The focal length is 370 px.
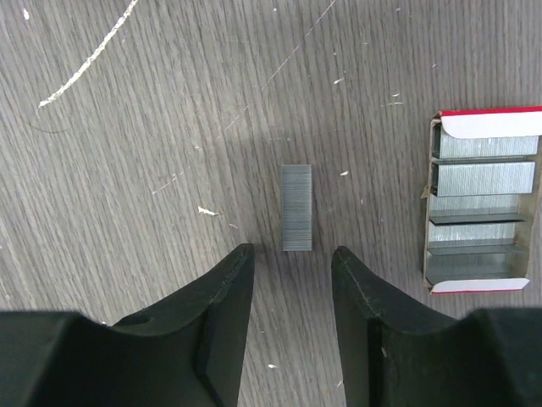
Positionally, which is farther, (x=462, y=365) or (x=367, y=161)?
(x=367, y=161)

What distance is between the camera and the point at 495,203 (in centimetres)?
13.8

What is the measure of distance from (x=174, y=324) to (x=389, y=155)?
10.3 cm

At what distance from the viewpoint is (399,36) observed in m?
0.128

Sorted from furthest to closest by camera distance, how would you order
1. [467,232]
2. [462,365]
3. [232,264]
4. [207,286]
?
[467,232] → [232,264] → [207,286] → [462,365]

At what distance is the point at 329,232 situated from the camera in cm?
15.0

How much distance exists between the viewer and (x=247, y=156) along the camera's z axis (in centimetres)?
14.4

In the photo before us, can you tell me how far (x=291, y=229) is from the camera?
5.92 inches

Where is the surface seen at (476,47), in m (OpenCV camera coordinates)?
(0.074, -0.056, 0.127)

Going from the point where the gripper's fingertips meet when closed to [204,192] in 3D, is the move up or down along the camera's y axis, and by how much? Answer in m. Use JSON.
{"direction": "up", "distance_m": 0.024}

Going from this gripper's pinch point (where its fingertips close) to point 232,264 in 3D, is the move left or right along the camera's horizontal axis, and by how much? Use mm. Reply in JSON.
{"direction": "left", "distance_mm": 20}

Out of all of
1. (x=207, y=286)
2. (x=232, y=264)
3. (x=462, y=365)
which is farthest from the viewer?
(x=232, y=264)

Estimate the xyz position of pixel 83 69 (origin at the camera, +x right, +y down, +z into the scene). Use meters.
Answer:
(-0.069, -0.049, 0.140)

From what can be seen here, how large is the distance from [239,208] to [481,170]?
94mm

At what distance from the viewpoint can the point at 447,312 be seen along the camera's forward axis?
155 mm

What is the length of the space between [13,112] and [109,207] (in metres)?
0.049

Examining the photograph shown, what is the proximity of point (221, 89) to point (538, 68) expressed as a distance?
117mm

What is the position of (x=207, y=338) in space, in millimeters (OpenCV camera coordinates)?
(-13, 27, 74)

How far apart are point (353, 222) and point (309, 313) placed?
1.80 inches

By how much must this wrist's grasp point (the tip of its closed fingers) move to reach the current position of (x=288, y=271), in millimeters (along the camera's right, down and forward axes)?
(-1, 9, 7)

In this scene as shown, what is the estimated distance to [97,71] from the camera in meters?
0.140

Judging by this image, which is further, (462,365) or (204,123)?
(204,123)

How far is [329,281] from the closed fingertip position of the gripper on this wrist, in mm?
23

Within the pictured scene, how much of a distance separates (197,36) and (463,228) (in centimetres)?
12.4

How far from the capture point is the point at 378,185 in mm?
143

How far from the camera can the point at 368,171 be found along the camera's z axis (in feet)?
0.465

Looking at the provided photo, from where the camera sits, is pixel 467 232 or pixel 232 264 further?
pixel 467 232
